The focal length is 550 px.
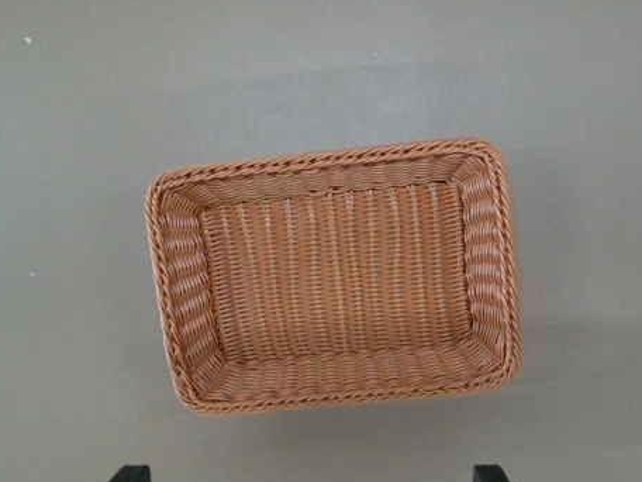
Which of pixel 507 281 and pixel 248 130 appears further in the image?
pixel 248 130

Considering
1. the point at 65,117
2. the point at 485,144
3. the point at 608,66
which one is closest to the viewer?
the point at 485,144

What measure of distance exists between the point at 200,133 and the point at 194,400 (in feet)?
0.890

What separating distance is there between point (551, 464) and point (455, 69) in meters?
0.440

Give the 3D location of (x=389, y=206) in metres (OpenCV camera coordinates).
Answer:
(0.071, -0.035, 0.569)

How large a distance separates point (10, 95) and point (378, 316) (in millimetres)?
449

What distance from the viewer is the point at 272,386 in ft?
1.801

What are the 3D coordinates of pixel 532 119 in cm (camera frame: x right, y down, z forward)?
(21.8, -12.5, 55.6)

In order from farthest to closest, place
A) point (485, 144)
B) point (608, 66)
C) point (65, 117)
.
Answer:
point (65, 117) → point (608, 66) → point (485, 144)

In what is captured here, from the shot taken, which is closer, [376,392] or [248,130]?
[376,392]

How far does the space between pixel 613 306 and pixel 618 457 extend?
17.2 cm

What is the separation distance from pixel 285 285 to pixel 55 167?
0.896 ft

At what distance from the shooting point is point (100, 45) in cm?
58.1

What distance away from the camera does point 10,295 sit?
608 millimetres

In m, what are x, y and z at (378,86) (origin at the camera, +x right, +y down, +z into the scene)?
(0.059, -0.157, 0.564)

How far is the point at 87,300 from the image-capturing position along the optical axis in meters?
0.602

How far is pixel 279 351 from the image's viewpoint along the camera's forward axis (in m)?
0.589

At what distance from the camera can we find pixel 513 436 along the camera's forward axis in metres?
0.581

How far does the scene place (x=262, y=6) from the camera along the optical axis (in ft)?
1.856

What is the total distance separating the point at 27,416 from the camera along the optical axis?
2.026 ft

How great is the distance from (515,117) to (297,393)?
1.169 feet

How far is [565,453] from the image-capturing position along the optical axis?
0.580 meters

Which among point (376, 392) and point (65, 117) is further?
point (65, 117)
